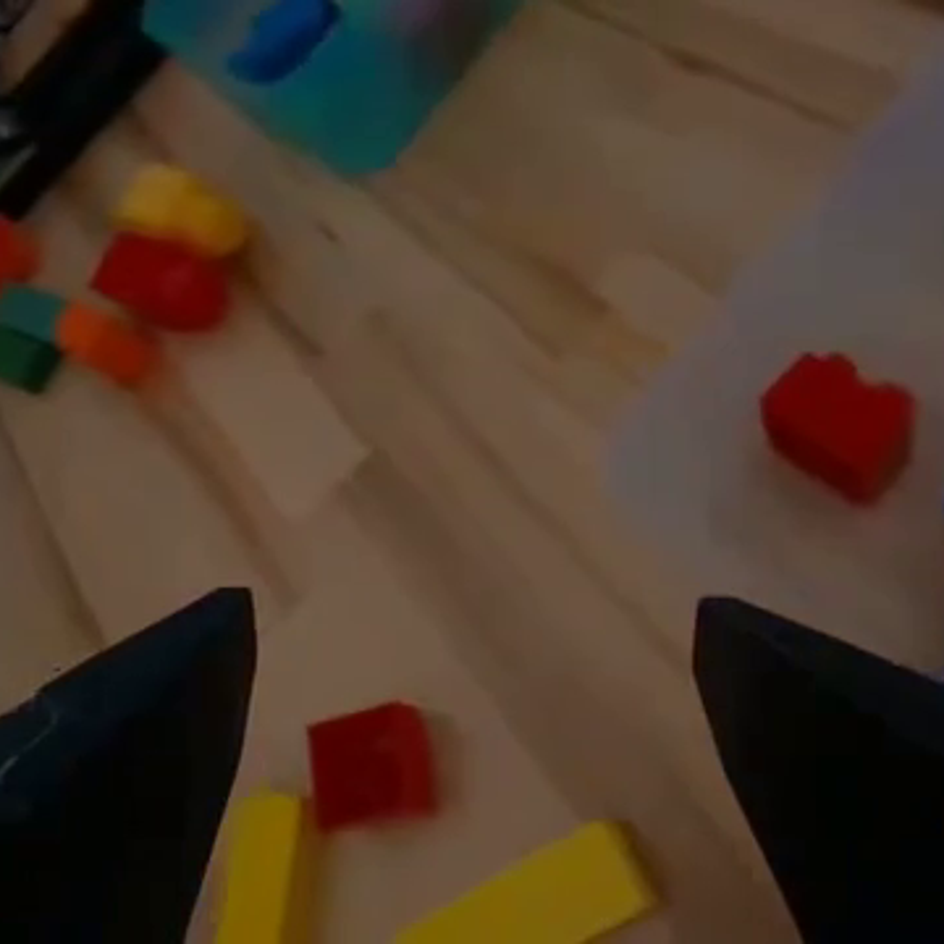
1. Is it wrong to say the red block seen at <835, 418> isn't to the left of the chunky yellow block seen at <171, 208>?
no
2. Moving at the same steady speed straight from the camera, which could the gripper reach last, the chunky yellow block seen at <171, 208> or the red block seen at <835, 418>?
the chunky yellow block
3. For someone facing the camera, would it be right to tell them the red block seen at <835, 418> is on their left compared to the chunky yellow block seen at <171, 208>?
yes
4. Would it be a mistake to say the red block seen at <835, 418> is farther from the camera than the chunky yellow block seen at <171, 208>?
yes
